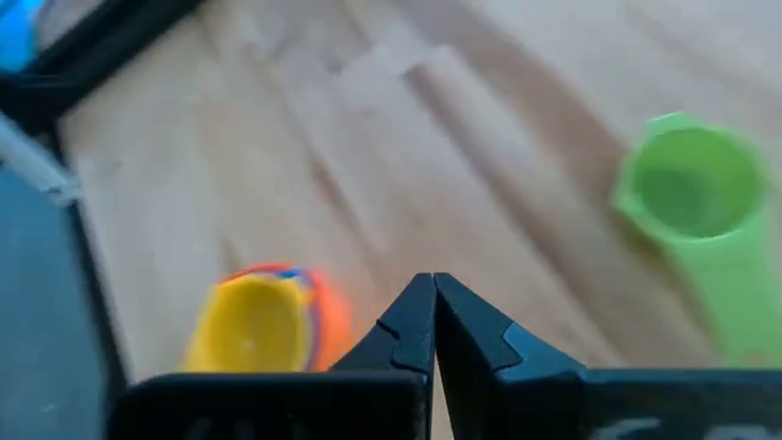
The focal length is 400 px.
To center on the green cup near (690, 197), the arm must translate right.
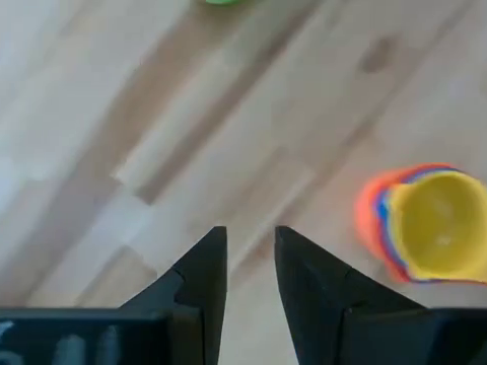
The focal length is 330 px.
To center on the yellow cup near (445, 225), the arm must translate right.
